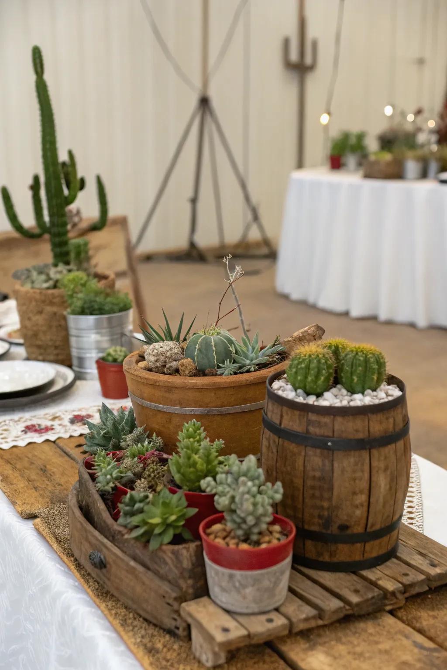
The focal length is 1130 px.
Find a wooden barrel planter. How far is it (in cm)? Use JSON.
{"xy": [339, 477], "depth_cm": 125.4}
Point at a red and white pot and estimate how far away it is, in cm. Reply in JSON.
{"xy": [249, 570], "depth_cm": 118.1}
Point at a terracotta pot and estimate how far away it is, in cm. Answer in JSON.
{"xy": [200, 404], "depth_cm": 147.8}
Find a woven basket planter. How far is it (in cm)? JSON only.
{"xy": [47, 322], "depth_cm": 209.3}
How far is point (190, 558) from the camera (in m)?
1.228
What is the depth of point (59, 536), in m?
1.427
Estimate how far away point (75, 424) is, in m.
1.824
